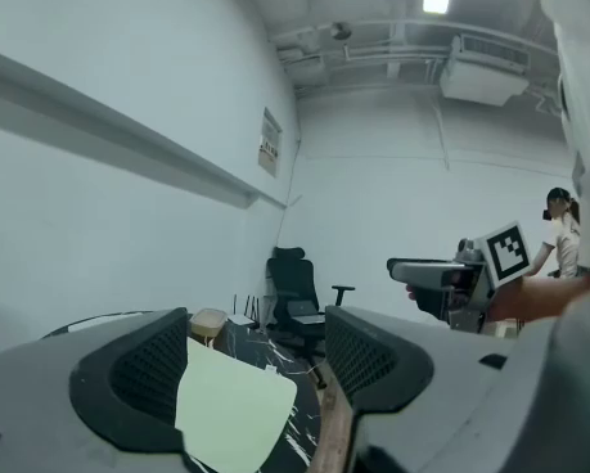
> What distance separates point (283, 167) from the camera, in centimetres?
198.1 cm
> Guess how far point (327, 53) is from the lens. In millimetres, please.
1589 mm
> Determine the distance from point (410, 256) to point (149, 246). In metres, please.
2.222 m
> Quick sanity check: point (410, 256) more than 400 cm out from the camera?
nope
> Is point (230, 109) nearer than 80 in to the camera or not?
yep
